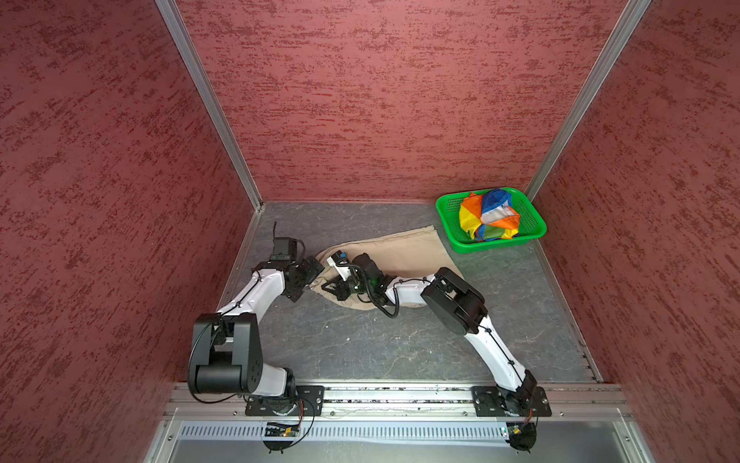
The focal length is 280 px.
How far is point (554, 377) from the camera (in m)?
0.801
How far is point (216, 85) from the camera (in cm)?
88.7
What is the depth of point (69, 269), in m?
0.510
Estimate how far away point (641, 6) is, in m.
0.715
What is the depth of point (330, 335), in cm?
87.1
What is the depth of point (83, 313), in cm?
53.1
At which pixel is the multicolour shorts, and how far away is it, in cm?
(491, 215), 101.5 cm
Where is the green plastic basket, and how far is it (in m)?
(498, 219), 0.982 m
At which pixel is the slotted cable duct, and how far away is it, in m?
(188, 430), 0.712 m
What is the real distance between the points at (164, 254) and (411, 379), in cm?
75.2
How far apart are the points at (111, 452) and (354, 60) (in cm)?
110.9
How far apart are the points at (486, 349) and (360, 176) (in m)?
0.790
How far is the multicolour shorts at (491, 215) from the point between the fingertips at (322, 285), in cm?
64.9
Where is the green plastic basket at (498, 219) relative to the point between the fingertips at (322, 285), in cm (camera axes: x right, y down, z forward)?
60.8, -22.4, 4.3
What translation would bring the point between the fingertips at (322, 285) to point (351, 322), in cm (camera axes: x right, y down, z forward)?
10.1, 11.1, -4.2
